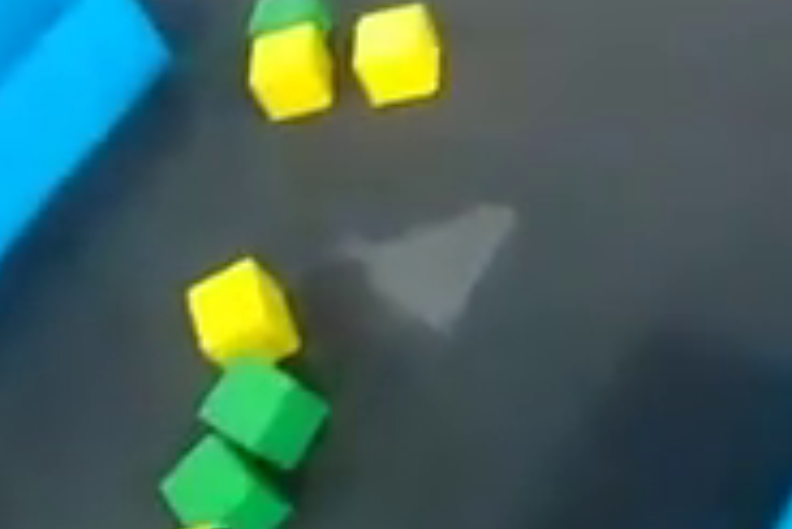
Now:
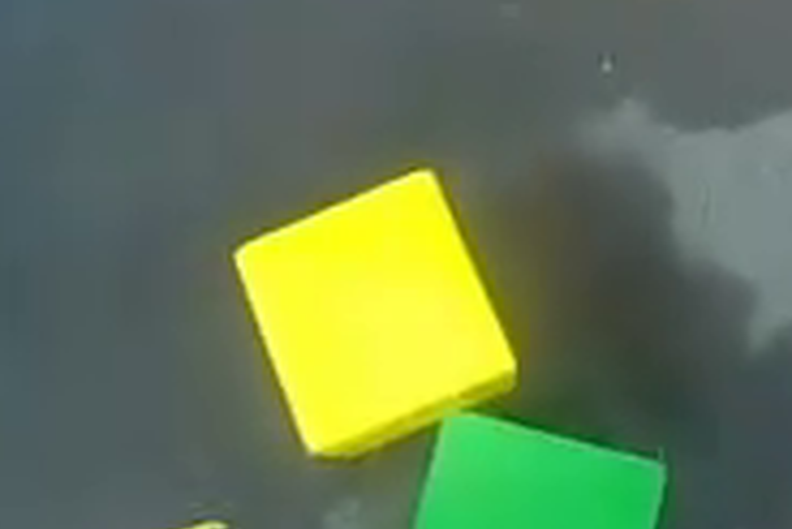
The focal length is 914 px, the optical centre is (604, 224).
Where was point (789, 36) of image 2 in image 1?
[422, 195]
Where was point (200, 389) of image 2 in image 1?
[189, 360]
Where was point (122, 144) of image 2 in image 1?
[168, 276]
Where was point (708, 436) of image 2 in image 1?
[366, 358]
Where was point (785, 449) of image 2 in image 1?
[396, 361]
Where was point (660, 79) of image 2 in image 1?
[365, 223]
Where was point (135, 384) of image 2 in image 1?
[166, 361]
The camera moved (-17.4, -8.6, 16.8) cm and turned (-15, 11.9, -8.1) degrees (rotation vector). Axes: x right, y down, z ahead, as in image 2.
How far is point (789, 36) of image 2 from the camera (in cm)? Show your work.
Match in image 1: (422, 195)
Lens distortion: small
Without the rotation = (422, 195) rotated by (15, -11.9, 8.1) degrees = (223, -107)
Shift in x = 223 - 789 = -566 px
Pixels from centre = 223 - 604 = -381 px
Depth = (focal length · move right - pixels from centre · move ahead) / shift = (914 · (-17.4) - (-381) · 16.8) / (-566) = (-15903.6 - (-6400.8)) / (-566) = -9502.8 / (-566) = 16.8 cm
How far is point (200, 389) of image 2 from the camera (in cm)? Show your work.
Match in image 1: (189, 360)
Lens distortion: too large to triangulate
Estimated depth ≈ 13.6 cm
